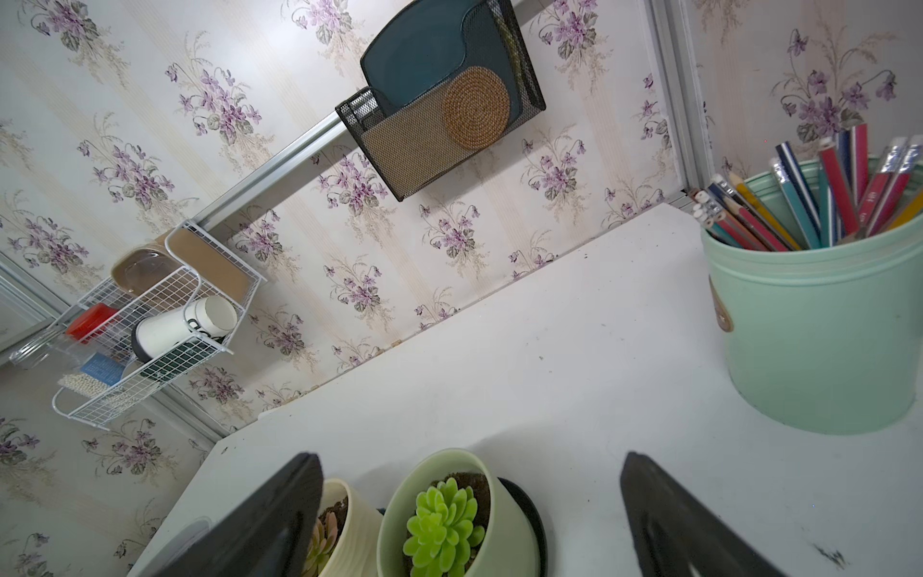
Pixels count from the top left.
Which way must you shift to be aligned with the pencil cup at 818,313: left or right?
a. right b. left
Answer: a. right
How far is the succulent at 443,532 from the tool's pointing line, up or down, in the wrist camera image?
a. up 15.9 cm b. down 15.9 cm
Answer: b. down 15.9 cm
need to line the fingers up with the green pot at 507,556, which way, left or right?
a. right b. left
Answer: a. right
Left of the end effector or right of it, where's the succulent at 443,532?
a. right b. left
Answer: b. left
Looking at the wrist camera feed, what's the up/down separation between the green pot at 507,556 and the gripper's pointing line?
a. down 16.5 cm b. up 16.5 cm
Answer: a. down 16.5 cm
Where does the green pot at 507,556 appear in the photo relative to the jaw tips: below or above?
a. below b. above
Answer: a. below
